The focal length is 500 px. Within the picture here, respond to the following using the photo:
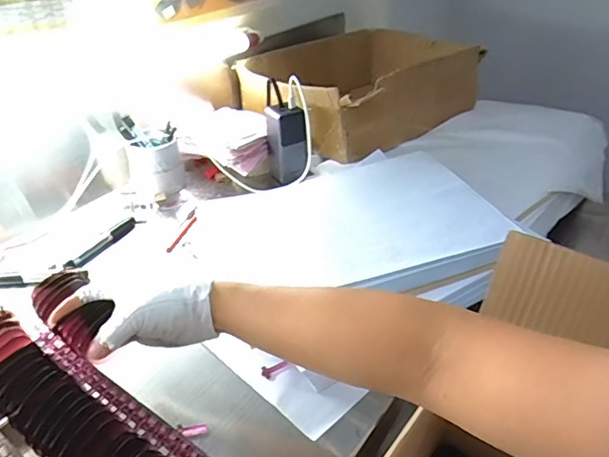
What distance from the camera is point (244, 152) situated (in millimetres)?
853

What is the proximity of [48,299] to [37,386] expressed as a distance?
90 millimetres

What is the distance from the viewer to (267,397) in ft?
1.653

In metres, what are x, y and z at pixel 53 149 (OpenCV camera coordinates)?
(-0.438, -0.138, 0.866)

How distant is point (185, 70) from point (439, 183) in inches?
24.90

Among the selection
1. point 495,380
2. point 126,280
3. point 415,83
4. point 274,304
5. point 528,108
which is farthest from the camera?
point 528,108

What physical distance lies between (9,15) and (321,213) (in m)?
0.510

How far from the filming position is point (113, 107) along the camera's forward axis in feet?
2.854

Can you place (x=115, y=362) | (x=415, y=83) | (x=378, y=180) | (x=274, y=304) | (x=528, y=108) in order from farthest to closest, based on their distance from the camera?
(x=528, y=108) > (x=415, y=83) > (x=378, y=180) > (x=115, y=362) > (x=274, y=304)

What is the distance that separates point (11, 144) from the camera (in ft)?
2.730

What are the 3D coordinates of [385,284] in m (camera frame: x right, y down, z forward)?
(0.095, 0.066, 0.584)

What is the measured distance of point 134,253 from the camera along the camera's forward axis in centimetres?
72.4

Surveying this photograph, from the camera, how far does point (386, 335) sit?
0.347 meters

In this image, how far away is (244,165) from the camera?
0.856 m

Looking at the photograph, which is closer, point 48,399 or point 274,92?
point 48,399

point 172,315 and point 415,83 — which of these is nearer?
point 172,315

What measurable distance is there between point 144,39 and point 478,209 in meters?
0.632

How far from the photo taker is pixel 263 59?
3.538 ft

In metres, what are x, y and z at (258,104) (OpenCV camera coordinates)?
(-0.093, -0.255, 1.021)

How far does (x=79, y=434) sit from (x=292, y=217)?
1.424 feet

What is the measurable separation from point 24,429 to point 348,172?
23.06 inches

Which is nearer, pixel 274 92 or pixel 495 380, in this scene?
pixel 495 380

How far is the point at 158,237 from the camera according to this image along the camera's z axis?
762mm
